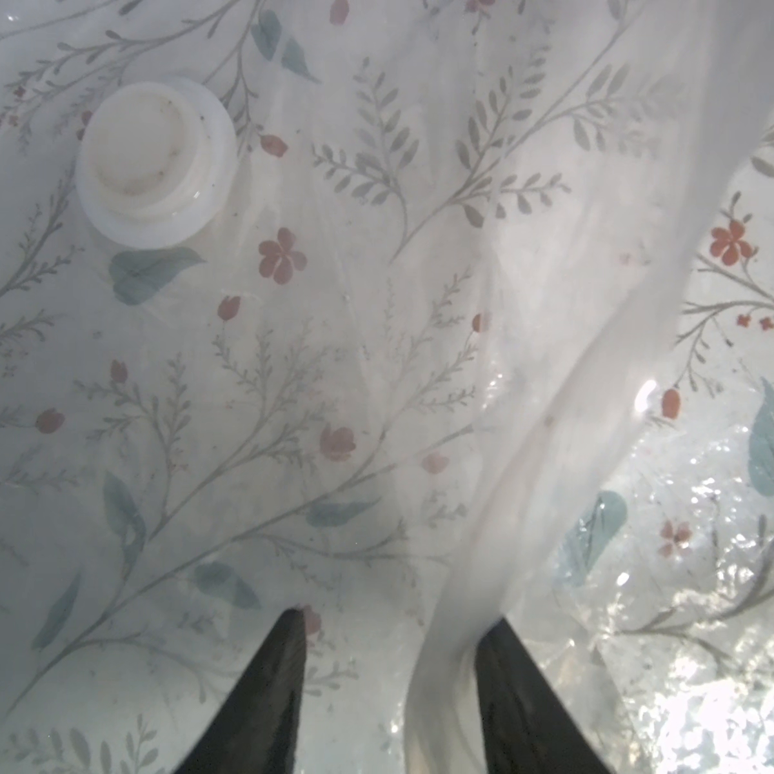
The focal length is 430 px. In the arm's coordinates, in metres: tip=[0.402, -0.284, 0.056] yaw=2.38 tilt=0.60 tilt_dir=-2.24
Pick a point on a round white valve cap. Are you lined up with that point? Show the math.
Round white valve cap: at (155, 165)
Where the gripper would land if lowered straight down: (394, 576)
Gap right in the image ≈ -0.079 m
Gap up in the image ≈ 0.125 m
Image right, in the arm's axes = (cos(yaw), sin(yaw)) = (cos(2.38), sin(2.38)) = (-0.724, 0.690)
Image up, in the arm's axes = (-sin(yaw), cos(yaw)) = (-0.690, -0.724)
Move = gap right * image right + gap up * image up = -0.079 * (-0.724, 0.690) + 0.125 * (-0.690, -0.724) = (-0.029, -0.145) m
New position = tip + move = (0.402, -0.284) + (-0.029, -0.145) = (0.373, -0.429) m
Length of the move = sqrt((-0.029)^2 + (-0.145)^2) = 0.148 m
Lined up (within 0.02 m)? 0.148 >= 0.02, so no
